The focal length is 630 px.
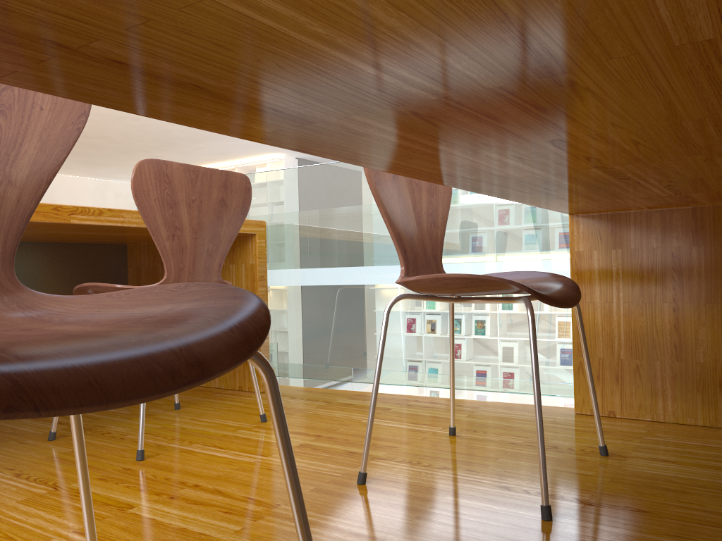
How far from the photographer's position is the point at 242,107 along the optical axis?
21.6 inches

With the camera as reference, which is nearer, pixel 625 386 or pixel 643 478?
pixel 643 478

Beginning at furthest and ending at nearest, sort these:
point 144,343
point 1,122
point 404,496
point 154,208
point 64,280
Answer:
1. point 64,280
2. point 154,208
3. point 404,496
4. point 1,122
5. point 144,343

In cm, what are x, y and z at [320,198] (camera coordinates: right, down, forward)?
(-14, -26, 221)

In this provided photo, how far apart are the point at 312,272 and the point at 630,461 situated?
1.24 metres

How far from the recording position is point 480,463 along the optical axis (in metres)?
1.32

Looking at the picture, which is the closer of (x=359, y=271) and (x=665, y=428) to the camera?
(x=665, y=428)

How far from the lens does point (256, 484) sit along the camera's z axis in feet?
4.03

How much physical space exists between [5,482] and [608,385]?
1.46 meters

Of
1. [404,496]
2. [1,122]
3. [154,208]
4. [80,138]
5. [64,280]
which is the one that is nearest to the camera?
[1,122]

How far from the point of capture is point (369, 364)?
6.96ft

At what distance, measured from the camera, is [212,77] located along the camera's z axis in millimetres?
464

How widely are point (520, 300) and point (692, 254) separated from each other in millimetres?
709

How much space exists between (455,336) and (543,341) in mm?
273

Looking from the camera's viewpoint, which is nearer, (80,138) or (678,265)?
(678,265)

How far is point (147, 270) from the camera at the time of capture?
99.0 inches

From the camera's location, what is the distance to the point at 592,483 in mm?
1179

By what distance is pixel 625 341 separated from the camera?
1.67m

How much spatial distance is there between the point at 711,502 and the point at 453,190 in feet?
3.78

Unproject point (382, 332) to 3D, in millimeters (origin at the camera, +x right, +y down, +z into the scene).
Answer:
(42, 123, 1234)

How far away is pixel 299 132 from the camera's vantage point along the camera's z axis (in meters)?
0.65

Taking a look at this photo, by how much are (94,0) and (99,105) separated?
21cm

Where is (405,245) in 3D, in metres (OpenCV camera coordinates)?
(0.09, -0.05, 1.30)
